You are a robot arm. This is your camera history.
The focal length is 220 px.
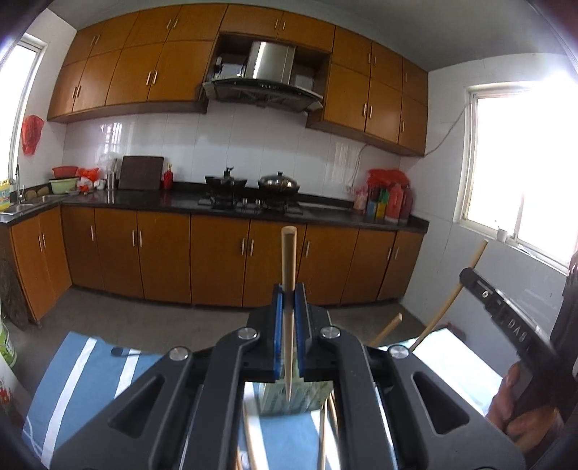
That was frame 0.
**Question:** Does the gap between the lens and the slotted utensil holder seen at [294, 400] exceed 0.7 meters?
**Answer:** Nope

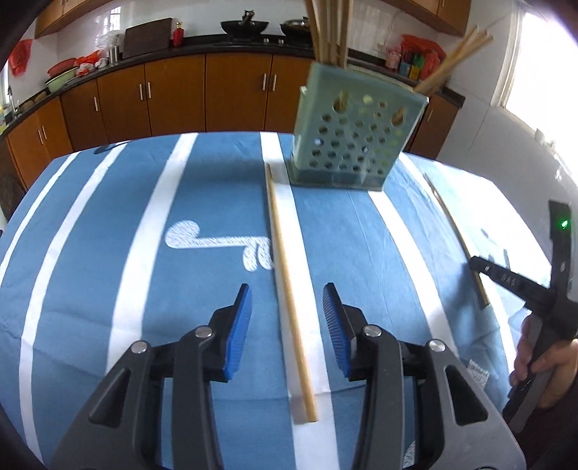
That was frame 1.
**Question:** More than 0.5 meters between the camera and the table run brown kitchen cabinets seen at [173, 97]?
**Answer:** Yep

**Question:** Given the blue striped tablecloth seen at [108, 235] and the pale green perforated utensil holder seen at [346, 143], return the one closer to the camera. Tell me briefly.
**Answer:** The blue striped tablecloth is closest.

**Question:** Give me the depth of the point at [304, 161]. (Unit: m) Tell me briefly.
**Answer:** Looks like 0.23 meters.

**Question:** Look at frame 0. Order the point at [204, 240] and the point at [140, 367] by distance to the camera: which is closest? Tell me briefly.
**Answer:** The point at [140, 367], it seems.

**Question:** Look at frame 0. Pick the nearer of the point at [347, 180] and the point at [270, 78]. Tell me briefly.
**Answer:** Should be the point at [270, 78].

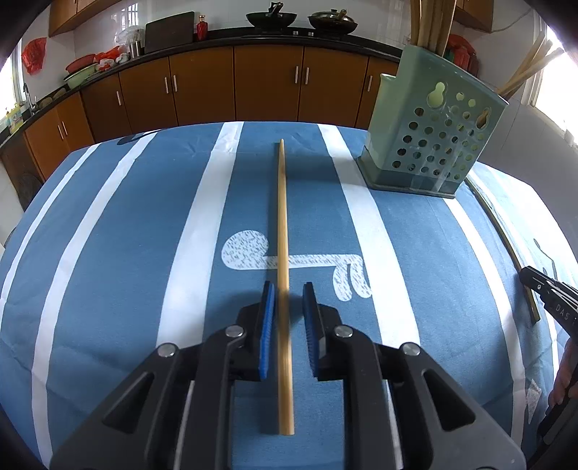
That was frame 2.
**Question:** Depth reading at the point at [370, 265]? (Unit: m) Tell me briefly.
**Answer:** The depth is 0.14 meters.

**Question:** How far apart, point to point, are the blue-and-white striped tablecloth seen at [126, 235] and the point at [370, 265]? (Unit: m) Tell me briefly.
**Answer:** I'd say 0.18 meters.

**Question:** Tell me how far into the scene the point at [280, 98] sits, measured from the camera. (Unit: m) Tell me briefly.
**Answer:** The camera is 1.08 meters from the point at [280, 98].

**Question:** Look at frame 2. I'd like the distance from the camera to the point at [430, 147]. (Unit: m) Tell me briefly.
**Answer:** Maybe 0.16 meters.

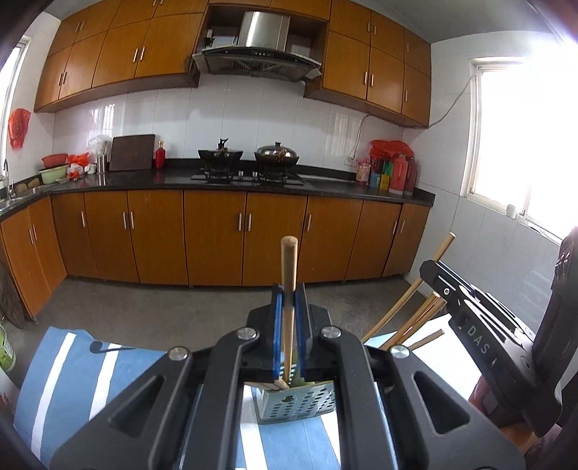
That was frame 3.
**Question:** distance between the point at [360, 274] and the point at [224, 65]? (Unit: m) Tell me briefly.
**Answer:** Just about 1.87 meters.

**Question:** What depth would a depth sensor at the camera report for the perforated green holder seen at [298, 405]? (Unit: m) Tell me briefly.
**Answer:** Somewhere near 0.23 meters.

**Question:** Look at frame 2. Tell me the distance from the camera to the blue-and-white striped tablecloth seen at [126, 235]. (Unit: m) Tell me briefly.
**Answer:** About 0.14 meters from the camera.

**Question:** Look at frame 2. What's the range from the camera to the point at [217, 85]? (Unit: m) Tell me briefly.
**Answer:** It's about 0.97 meters away.

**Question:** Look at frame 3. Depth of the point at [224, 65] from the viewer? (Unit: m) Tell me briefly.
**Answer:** 1.17 meters from the camera.

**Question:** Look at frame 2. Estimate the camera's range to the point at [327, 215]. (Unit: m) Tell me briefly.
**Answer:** It's roughly 0.17 meters from the lens.

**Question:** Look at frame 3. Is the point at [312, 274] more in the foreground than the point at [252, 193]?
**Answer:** Nope

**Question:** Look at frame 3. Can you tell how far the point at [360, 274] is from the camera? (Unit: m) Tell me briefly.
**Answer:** I'd say 1.69 meters.

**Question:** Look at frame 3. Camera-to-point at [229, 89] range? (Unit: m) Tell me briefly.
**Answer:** Approximately 1.41 meters.

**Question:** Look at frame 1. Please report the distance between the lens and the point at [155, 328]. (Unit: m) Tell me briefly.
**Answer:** Maybe 0.12 meters.

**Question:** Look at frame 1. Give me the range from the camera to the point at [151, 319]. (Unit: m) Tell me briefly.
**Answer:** Approximately 0.13 meters.

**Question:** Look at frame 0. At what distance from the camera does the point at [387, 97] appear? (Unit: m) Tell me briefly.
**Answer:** 1.47 meters or so.

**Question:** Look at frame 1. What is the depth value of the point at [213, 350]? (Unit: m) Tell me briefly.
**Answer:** Approximately 0.07 meters.

